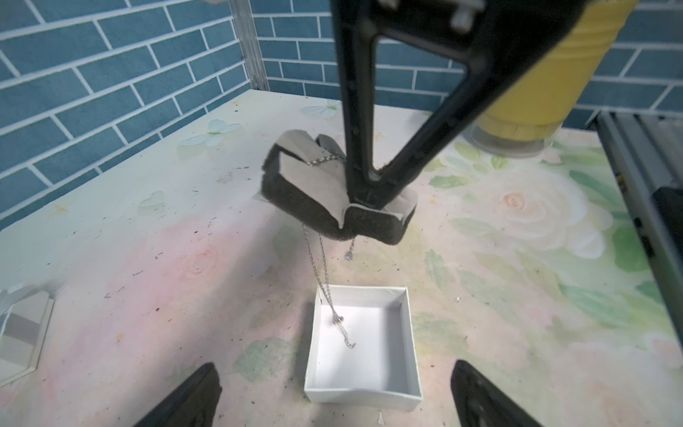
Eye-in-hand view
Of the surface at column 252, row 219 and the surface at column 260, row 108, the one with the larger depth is the surface at column 260, row 108.
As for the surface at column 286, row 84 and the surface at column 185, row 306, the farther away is the surface at column 286, row 84.
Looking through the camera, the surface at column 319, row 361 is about 18.3 centimeters away.
